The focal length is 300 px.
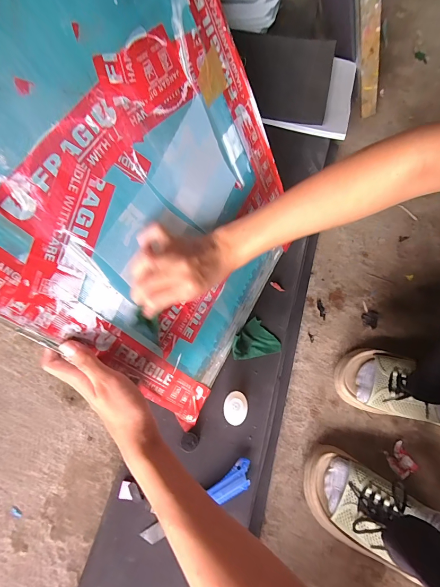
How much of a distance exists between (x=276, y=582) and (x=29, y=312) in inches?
10.21

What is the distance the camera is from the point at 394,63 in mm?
891

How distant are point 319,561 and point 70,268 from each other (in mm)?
519

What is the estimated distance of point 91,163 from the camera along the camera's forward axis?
0.252m

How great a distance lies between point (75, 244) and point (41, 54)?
13.3 centimetres

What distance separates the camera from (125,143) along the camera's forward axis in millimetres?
271

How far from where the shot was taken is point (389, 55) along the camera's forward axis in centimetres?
89.5

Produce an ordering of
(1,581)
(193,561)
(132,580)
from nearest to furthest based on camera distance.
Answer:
(193,561), (132,580), (1,581)

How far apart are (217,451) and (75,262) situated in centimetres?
32.8

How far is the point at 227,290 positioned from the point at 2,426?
1.428ft

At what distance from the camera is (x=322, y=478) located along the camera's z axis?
17.44 inches

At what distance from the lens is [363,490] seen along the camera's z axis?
16.45 inches

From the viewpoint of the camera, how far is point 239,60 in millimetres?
350

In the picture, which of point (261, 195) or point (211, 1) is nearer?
point (211, 1)

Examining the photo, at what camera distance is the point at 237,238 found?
0.332 m

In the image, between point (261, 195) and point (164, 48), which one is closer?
point (164, 48)

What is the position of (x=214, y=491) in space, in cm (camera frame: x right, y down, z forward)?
(-0.7, 26.5, 40.2)

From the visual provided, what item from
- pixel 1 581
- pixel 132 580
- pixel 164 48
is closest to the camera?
pixel 164 48

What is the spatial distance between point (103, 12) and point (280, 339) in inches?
17.17

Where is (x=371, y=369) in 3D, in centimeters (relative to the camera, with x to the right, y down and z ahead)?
(25.4, 12.7, 50.1)

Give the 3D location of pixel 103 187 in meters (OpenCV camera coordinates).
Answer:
(-0.102, -0.093, 0.263)

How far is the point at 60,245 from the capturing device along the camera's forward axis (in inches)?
9.69

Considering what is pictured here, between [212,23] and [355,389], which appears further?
[355,389]
